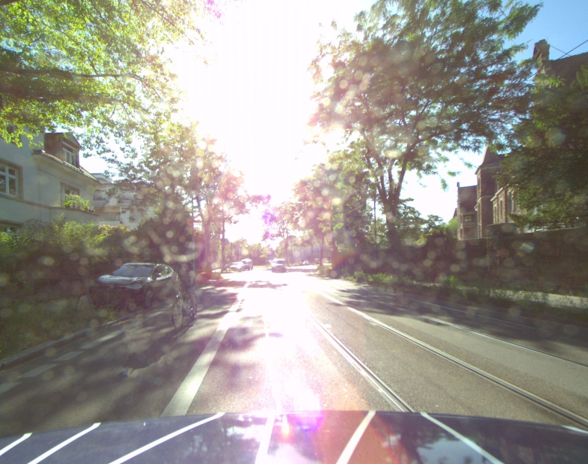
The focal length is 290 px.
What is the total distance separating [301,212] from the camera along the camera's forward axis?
50.7 metres

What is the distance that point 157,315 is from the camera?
30.6 feet

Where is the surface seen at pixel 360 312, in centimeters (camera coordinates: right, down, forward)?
(203, 255, 915)

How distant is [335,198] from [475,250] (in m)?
14.3

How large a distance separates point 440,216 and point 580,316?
3053 inches

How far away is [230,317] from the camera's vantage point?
28.1 feet

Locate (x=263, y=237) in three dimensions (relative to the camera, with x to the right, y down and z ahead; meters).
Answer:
(-8.04, 1.53, 73.69)

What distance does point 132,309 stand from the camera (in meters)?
9.94

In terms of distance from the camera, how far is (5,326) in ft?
17.6

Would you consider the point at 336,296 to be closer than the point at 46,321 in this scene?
No

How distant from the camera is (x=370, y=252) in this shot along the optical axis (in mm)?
27937

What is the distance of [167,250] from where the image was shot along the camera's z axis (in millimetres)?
26891

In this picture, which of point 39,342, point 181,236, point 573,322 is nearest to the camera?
point 39,342

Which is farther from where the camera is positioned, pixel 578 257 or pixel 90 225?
pixel 90 225

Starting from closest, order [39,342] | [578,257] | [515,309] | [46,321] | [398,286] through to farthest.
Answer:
1. [39,342]
2. [46,321]
3. [515,309]
4. [578,257]
5. [398,286]

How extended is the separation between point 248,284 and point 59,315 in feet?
43.7

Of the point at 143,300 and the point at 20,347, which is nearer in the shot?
the point at 20,347

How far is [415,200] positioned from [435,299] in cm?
3595

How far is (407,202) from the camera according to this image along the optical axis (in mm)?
46176

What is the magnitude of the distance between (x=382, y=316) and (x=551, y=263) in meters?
7.08

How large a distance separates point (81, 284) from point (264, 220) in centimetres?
5954

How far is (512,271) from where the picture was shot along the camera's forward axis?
500 inches

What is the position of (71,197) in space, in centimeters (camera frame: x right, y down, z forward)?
(-1598, -242, 2017)
